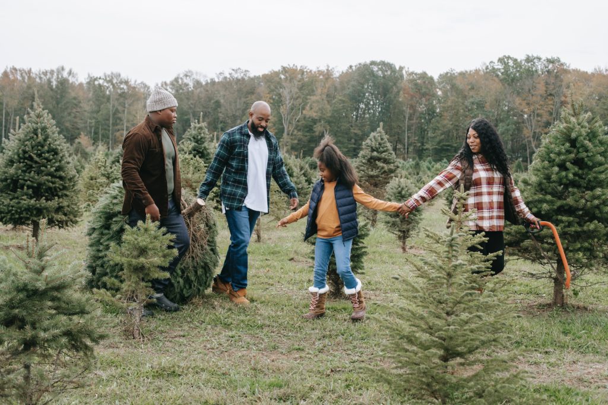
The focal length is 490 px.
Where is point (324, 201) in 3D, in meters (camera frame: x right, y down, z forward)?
(0.22, -0.01, 5.30)

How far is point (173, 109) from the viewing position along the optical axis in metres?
5.07

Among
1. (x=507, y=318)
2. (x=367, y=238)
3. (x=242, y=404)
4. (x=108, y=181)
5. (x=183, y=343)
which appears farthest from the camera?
(x=108, y=181)

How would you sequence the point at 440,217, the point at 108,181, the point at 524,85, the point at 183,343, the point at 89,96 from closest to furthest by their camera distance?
1. the point at 183,343
2. the point at 108,181
3. the point at 440,217
4. the point at 524,85
5. the point at 89,96

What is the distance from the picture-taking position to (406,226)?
10.9 meters

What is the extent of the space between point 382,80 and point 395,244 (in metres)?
47.5

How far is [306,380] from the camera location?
3.69 meters

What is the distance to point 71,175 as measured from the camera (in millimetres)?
9422

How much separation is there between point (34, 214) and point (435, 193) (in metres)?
7.41

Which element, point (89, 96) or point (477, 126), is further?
point (89, 96)

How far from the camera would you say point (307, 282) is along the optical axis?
7.33 m

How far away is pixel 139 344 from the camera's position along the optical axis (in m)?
4.36

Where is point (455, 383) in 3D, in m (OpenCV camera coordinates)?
(0.71, 0.86, 2.30)

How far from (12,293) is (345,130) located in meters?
51.5

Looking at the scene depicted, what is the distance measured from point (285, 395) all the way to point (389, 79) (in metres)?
56.7

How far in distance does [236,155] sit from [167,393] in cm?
296

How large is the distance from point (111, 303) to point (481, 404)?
3.32 meters

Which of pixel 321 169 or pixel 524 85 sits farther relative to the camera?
pixel 524 85

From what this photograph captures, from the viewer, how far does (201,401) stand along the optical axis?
327 centimetres

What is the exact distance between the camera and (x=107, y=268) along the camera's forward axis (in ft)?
17.4

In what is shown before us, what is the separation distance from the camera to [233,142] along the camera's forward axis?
562 cm

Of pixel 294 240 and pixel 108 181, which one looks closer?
pixel 294 240

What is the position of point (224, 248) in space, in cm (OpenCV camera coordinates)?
(-163, 94, 1005)
